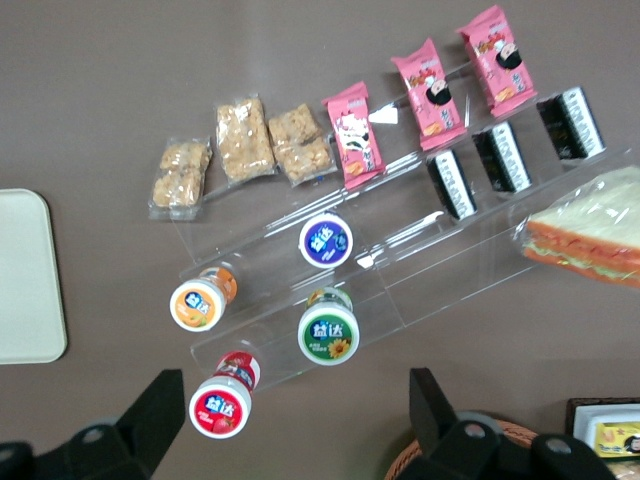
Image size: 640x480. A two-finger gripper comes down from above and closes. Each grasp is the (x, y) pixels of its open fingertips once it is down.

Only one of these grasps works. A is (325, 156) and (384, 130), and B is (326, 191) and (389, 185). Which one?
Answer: A

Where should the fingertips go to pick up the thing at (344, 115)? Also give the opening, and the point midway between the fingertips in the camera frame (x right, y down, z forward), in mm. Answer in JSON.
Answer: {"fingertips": [[329, 147], [378, 133]], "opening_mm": 67, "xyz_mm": [39, -132, 508]}

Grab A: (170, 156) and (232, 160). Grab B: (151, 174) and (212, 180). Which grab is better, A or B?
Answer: B

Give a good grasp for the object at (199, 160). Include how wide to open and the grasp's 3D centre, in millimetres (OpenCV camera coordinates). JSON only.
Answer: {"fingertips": [[150, 175], [212, 185]], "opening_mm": 88, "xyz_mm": [-199, -84, 536]}

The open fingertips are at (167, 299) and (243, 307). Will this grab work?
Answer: Yes

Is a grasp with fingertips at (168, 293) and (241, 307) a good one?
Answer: Yes

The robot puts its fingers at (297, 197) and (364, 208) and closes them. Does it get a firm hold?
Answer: No

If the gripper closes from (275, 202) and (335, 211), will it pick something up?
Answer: No

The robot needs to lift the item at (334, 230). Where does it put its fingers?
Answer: [[293, 233], [359, 242]]

